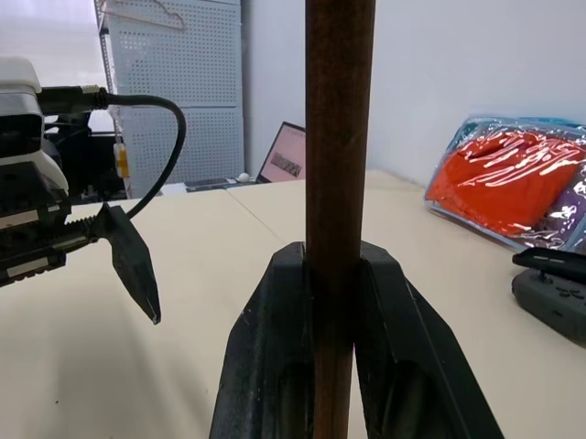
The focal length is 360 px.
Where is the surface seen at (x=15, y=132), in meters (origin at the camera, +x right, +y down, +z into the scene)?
(-0.108, -0.035, 0.141)

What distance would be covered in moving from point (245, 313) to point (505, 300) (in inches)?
15.81

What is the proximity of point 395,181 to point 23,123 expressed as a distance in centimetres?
72.3

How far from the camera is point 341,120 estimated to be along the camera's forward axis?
0.067 meters

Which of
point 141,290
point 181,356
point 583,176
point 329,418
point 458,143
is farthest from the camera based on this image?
point 458,143

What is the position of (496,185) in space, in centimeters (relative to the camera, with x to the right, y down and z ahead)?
(31.2, -5.1, 53.5)

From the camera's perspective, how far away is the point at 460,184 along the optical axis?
0.582 metres

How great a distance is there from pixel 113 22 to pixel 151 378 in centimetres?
132.8

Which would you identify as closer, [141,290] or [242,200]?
[141,290]

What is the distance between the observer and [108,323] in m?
0.317

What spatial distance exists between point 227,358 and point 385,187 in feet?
2.327

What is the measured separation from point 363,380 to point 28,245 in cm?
17.8

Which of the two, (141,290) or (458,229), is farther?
(458,229)

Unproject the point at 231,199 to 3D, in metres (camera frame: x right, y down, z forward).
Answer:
(-0.102, -0.035, 0.644)

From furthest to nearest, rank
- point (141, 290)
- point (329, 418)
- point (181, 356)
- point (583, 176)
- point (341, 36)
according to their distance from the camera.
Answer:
point (583, 176) → point (181, 356) → point (141, 290) → point (329, 418) → point (341, 36)

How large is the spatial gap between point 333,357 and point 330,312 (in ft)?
0.043

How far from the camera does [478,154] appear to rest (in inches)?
22.90

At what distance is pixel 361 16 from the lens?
6.4 centimetres

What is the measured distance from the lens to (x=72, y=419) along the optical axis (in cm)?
23.2

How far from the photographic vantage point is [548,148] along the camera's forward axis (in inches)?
19.79

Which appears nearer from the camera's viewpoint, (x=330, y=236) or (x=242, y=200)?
(x=330, y=236)

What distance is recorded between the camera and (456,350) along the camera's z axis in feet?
0.208

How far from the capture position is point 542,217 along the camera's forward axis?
479 mm
